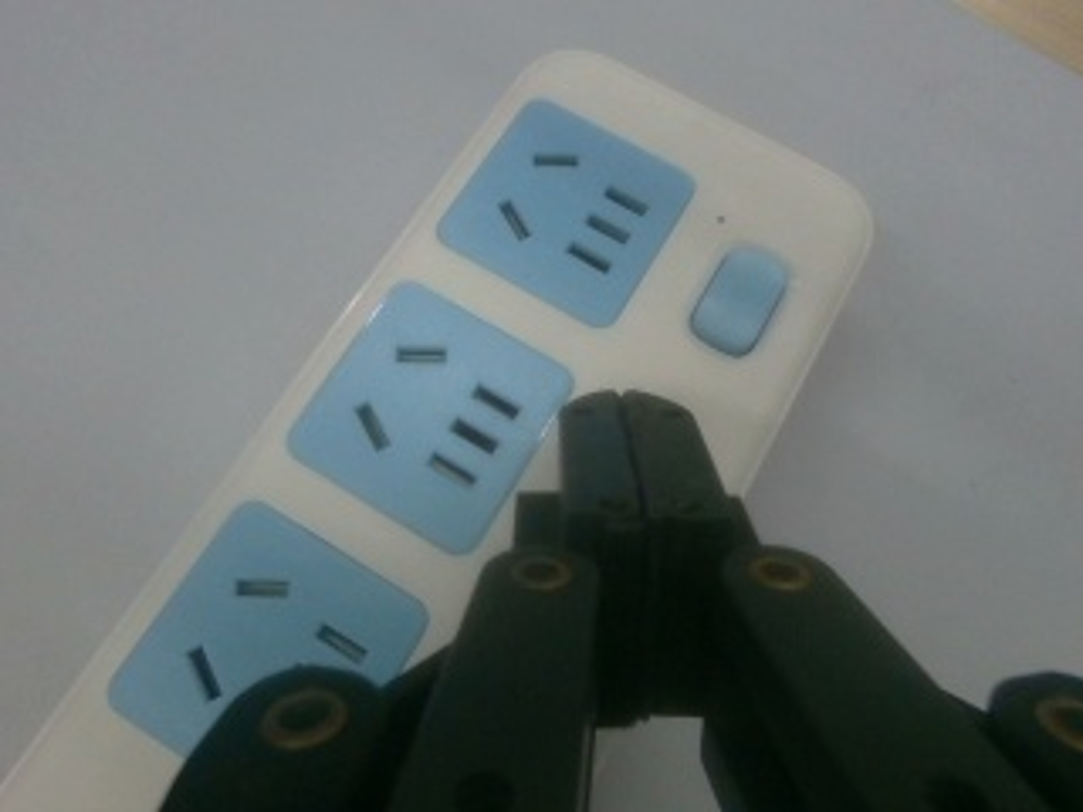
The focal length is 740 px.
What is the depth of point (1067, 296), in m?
0.160
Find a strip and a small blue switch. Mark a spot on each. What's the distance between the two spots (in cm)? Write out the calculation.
Strip: pixel (512, 411), depth ≈ 11.8 cm
Small blue switch: pixel (739, 299), depth ≈ 12.4 cm
Gap in the image plane ≈ 4.2 cm
Depth gap = 12.4 − 11.8 = 0.6 cm
Straight-line distance = √(gap in the image plane² + depth gap²) = √(4.2² + 0.6²) = 4.2 cm
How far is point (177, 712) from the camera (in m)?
0.104
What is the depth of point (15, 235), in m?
0.156
